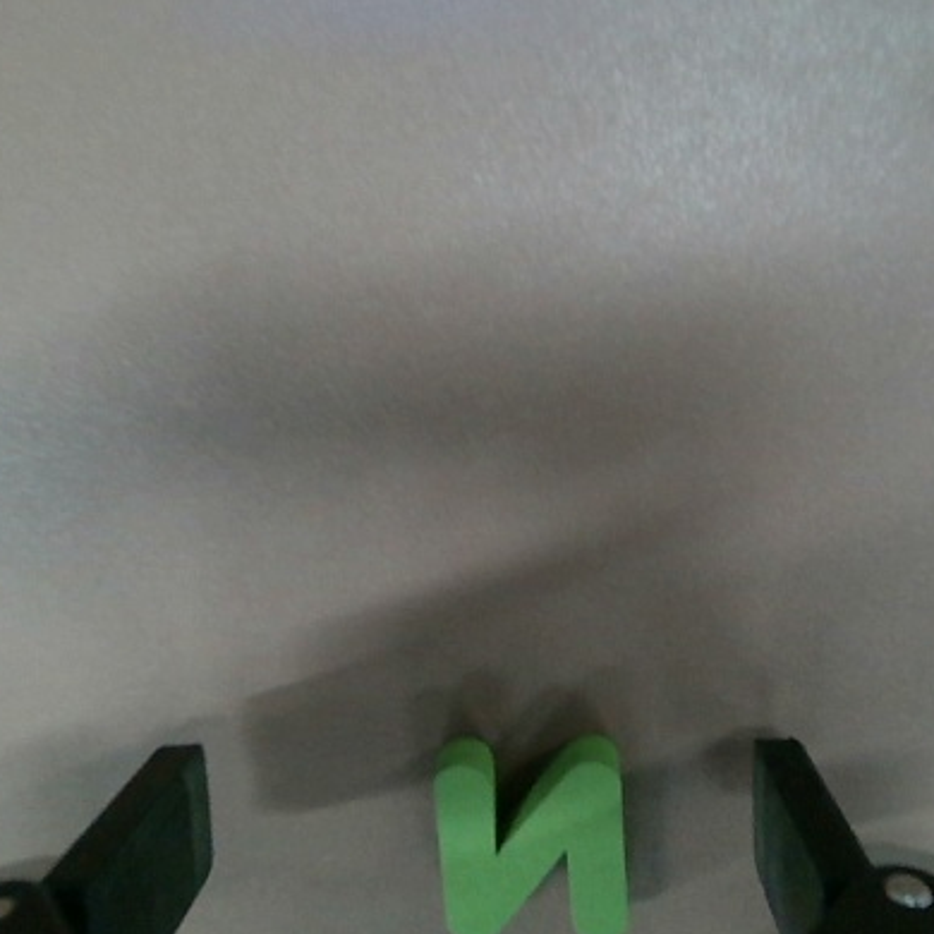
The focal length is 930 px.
Seen from the wrist camera, the green letter near column 573, row 810 is offset from the fingertips by 0.015 m right.
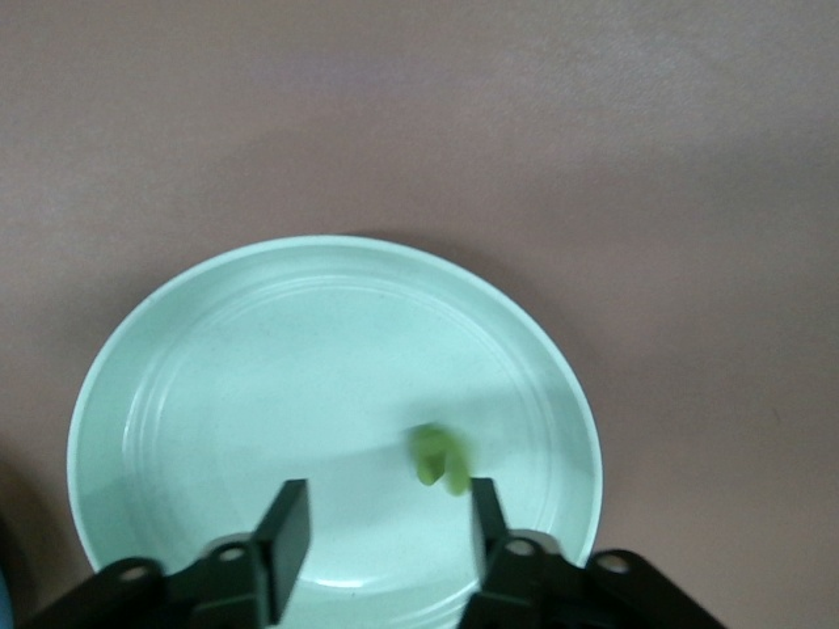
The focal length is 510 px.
Seen from the wrist camera, the plate near column 292, row 357 is offset from the fingertips by 0.040 m left.
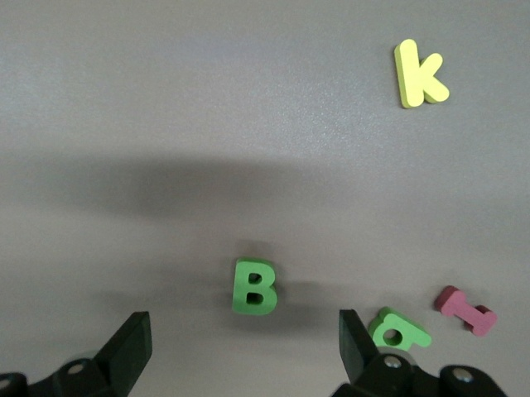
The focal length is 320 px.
Seen from the wrist camera, the green letter near column 254, row 293 is offset from the fingertips by 0.004 m right.
